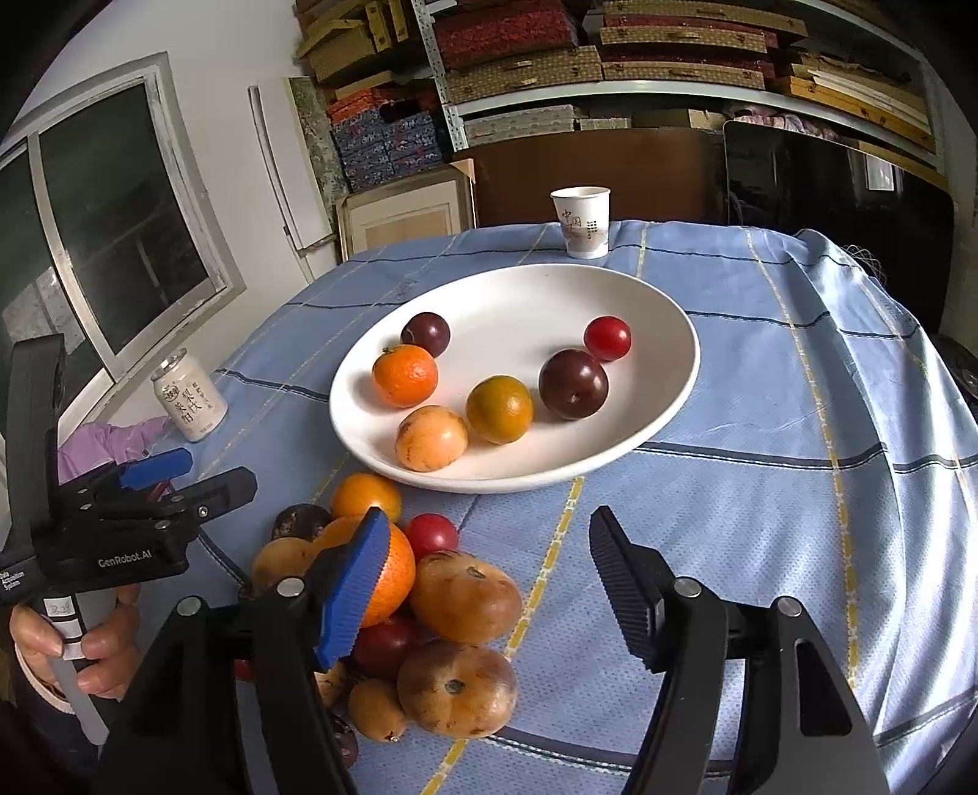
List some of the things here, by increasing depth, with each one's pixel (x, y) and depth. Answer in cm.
- brown round fruit: [375, 709], 10.8 cm
- brown round fruit: [449, 689], 11.1 cm
- orange fruit: [397, 578], 12.6 cm
- red cherry tomato: [379, 650], 12.7 cm
- brown round fruit: [461, 597], 12.9 cm
- brown round fruit: [280, 558], 14.5 cm
- red cherry tomato: [426, 534], 16.9 cm
- orange fruit: [359, 492], 18.1 cm
- brown round fruit: [430, 438], 19.5 cm
- orange fruit: [499, 410], 19.8 cm
- dark purple plum: [573, 384], 20.1 cm
- orange fruit: [404, 376], 24.2 cm
- red cherry tomato: [608, 338], 24.2 cm
- white beverage can: [187, 394], 29.4 cm
- white oval plate: [510, 320], 32.9 cm
- white paper cup: [582, 212], 38.6 cm
- wooden picture frame: [440, 201], 121.8 cm

